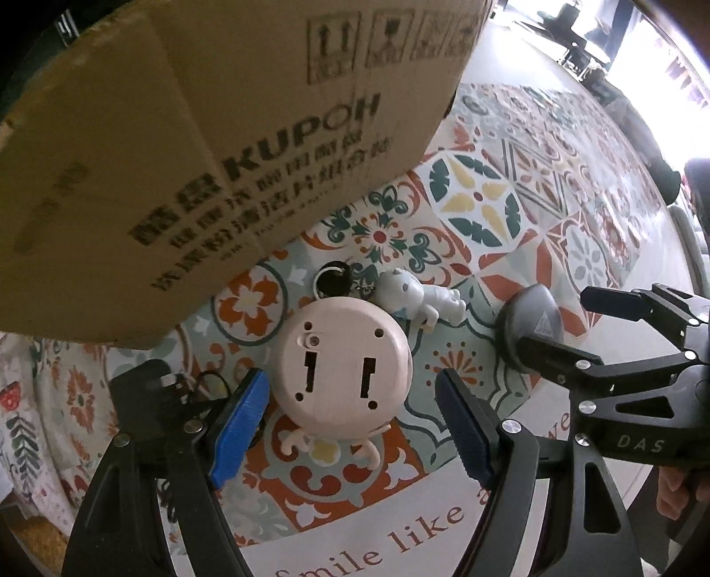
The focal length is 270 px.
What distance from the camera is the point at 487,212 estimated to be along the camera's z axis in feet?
0.607

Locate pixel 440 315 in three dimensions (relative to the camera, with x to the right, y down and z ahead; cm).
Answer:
(4.9, 0.7, 14.6)

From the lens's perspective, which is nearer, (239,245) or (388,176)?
(239,245)

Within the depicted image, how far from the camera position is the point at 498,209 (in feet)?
0.613

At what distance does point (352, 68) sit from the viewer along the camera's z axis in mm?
65

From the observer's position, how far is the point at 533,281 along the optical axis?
17.7cm

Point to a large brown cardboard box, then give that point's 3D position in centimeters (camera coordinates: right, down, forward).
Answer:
(178, 156), at (-4.8, -4.0, 5.6)

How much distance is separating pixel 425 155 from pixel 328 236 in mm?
108

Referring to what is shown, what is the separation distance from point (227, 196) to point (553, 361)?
6.13 inches

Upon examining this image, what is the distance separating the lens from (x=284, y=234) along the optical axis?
5.90 inches

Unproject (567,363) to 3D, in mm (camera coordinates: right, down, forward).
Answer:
(97, 28, 92)

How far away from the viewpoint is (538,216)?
0.190 m

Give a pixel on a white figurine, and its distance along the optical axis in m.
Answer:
[417, 302], 0.142 m

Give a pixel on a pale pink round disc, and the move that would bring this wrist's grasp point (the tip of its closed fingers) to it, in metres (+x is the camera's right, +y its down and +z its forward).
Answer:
(342,360), offset (-0.004, -0.008, -0.008)

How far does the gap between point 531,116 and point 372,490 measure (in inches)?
16.51

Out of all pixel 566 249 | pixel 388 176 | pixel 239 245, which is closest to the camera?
pixel 239 245

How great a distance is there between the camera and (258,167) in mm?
84

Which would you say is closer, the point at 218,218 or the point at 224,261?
the point at 218,218

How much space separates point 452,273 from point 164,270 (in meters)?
0.165

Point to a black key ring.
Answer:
(333, 278)

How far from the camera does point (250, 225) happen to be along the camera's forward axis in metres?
0.116
